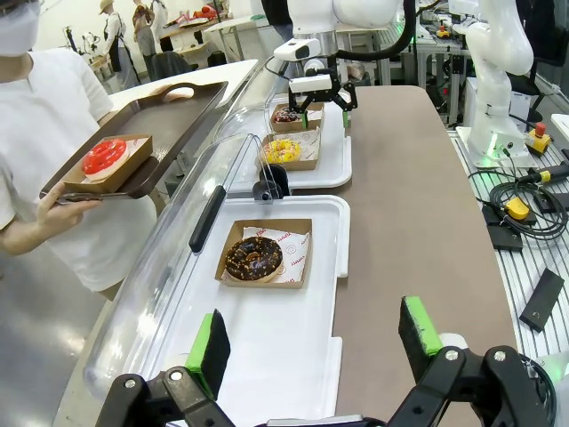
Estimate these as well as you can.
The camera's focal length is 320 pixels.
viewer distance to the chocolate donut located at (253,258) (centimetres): 51
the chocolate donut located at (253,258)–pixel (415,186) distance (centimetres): 35
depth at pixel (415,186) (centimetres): 61
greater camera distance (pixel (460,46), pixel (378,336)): pixel (460,46)
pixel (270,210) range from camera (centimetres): 60
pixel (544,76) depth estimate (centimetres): 310
